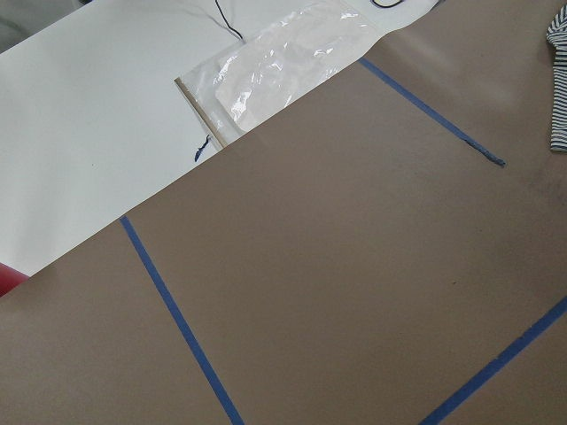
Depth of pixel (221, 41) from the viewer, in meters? 0.833 meters
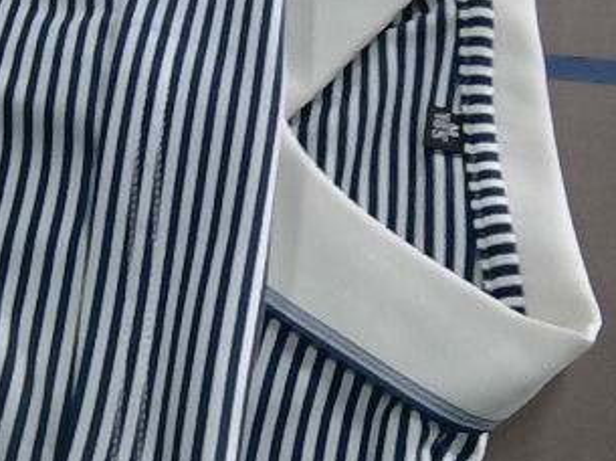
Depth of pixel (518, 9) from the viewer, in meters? 0.321 meters
